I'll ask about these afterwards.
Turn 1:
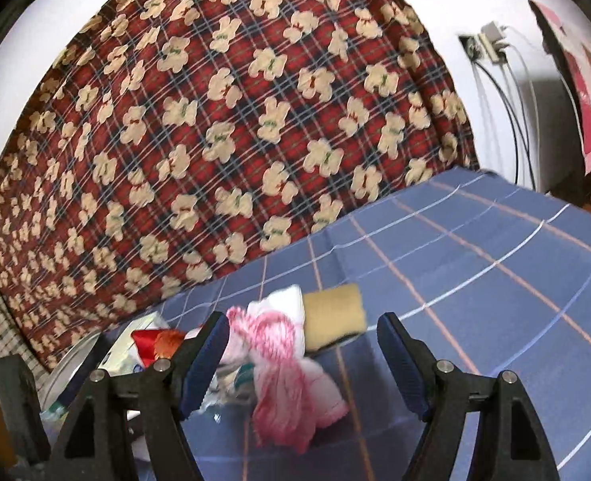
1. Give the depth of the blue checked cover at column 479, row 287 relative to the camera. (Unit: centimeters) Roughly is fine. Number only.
18
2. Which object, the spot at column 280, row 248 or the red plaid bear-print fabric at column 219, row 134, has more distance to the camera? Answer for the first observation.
spot at column 280, row 248
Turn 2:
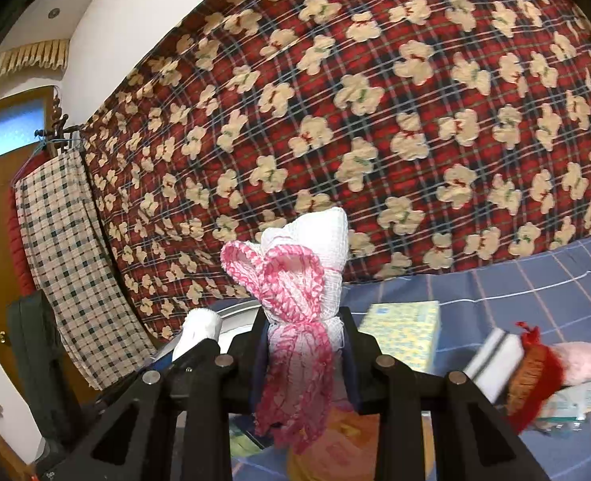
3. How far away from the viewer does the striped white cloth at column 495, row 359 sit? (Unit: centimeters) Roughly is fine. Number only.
13
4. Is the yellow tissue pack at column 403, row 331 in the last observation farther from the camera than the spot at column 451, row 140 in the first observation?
no
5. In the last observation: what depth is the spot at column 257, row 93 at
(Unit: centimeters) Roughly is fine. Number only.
39
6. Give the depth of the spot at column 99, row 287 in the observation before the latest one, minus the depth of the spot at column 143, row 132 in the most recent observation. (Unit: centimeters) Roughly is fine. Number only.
-8
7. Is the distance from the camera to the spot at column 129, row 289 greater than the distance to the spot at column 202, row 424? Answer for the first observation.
yes
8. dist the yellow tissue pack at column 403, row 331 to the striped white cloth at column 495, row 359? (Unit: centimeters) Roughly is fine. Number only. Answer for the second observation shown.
11
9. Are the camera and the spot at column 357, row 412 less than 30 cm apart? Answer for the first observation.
yes
